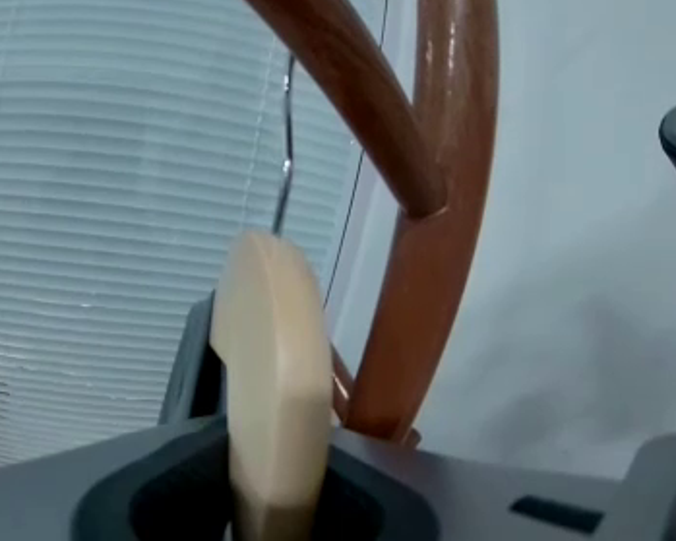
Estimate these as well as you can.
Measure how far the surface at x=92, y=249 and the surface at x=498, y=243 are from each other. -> 67.4 centimeters
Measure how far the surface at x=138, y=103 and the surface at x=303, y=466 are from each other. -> 42.2 centimeters
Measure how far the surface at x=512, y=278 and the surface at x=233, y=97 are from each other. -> 53.0 centimeters
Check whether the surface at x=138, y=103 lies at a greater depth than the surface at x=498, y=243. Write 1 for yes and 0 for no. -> 0
